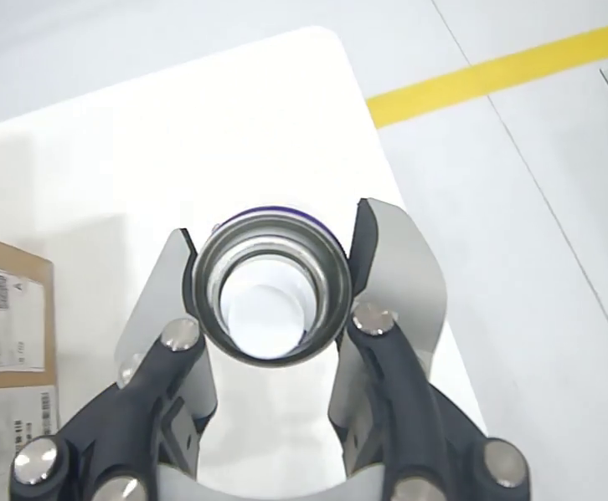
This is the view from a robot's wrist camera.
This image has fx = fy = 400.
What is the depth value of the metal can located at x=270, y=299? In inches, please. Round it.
The camera is 4 in from the metal can located at x=270, y=299.

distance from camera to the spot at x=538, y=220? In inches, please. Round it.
36 in from the camera.

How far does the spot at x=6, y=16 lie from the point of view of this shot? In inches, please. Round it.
I'd say 49 in.

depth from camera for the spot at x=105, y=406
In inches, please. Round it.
About 3 in from the camera.

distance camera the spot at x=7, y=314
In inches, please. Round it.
It's roughly 11 in from the lens.

